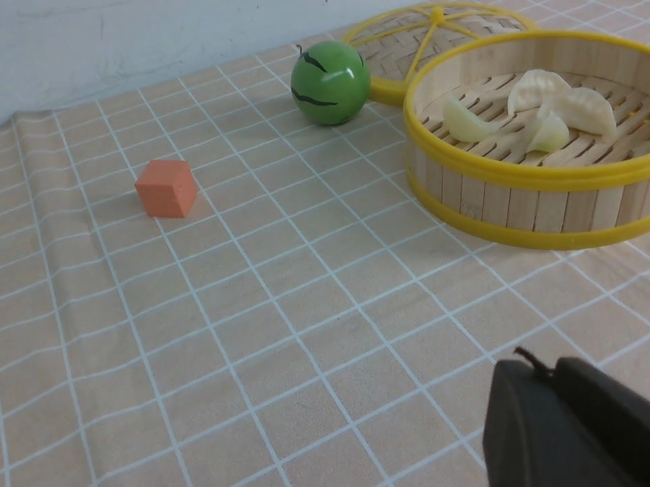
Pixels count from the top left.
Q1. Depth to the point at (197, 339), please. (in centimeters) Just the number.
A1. 41.9

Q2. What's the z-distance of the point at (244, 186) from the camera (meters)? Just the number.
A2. 0.546

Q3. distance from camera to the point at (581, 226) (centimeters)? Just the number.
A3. 42.7

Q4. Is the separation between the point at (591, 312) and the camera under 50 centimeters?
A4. Yes.

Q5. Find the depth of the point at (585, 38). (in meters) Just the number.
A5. 0.531

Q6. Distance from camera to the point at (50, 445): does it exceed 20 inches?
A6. No.

